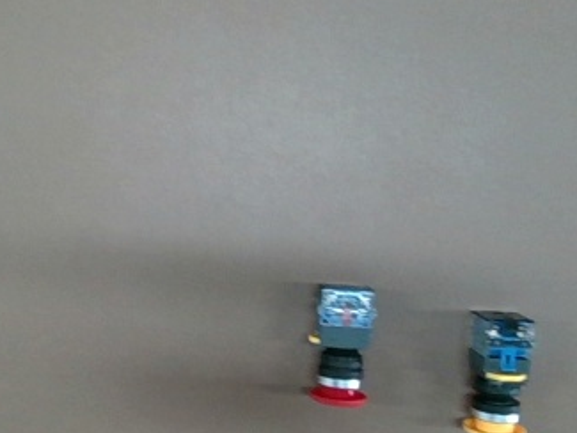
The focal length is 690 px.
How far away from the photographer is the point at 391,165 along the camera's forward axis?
1.537 ft

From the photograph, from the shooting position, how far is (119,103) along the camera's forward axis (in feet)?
1.522

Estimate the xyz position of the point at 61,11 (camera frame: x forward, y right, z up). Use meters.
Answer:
(0.460, -0.154, 0.138)

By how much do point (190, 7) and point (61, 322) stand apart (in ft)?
0.764

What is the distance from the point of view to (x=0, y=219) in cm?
46.6

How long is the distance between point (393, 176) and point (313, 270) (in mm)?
82

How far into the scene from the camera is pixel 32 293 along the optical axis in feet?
1.536

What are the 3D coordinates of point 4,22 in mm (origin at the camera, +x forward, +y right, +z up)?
(460, -194, 133)

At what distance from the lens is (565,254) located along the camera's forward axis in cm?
47.3

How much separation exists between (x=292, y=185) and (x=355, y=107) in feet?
0.215

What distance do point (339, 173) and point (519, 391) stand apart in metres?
0.182

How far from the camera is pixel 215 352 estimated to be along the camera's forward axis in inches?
18.57

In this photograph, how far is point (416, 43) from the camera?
18.32 inches

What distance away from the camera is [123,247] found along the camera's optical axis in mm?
468

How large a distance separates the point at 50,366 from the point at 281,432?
17.1cm

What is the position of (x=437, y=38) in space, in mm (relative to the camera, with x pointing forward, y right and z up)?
(465, 94, 114)

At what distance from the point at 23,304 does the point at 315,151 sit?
9.04 inches

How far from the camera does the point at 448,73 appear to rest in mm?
466
